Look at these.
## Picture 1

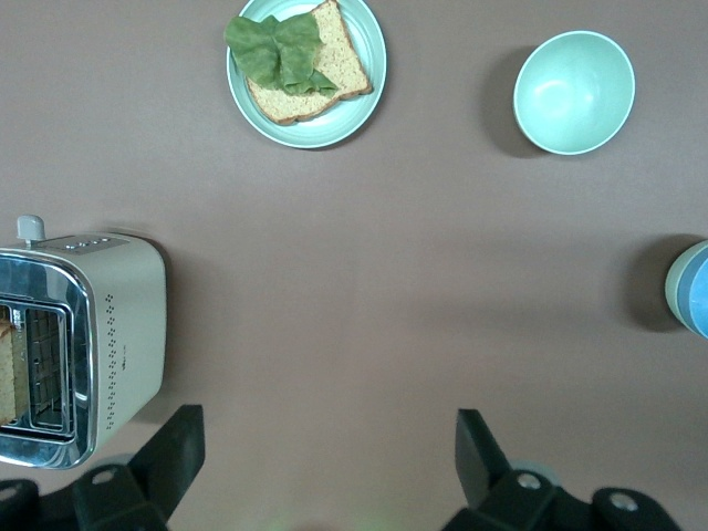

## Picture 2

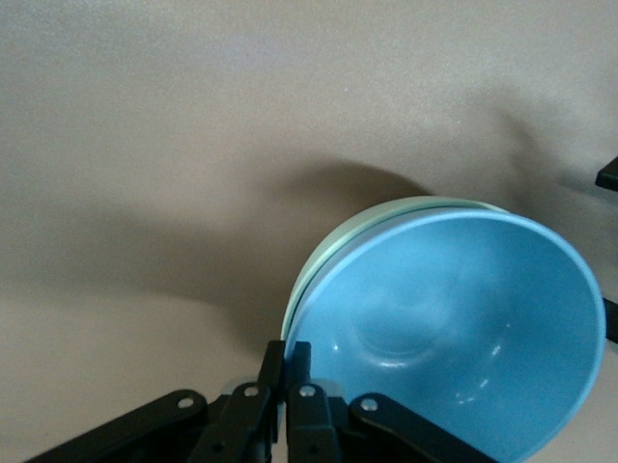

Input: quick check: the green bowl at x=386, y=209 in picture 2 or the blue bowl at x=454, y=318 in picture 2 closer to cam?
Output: The green bowl at x=386, y=209 in picture 2 and the blue bowl at x=454, y=318 in picture 2 differ in depth, and the closer of them is the green bowl.
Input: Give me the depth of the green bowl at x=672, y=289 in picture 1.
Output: Along the camera's viewing axis, the green bowl at x=672, y=289 in picture 1 is 0.537 m out.
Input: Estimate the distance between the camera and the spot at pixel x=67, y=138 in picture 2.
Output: In camera coordinates, the spot at pixel x=67, y=138 in picture 2 has a depth of 0.170 m.
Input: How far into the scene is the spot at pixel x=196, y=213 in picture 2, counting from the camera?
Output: The spot at pixel x=196, y=213 in picture 2 sits 0.190 m from the camera.
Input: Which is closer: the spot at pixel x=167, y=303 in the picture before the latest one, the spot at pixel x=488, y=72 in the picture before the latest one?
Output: Of the spot at pixel x=167, y=303 in the picture before the latest one and the spot at pixel x=488, y=72 in the picture before the latest one, the shallower in depth is the spot at pixel x=488, y=72 in the picture before the latest one.
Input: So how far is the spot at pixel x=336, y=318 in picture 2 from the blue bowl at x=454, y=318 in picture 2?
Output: The blue bowl at x=454, y=318 in picture 2 lies at a distance from the spot at pixel x=336, y=318 in picture 2 of about 0.063 m.
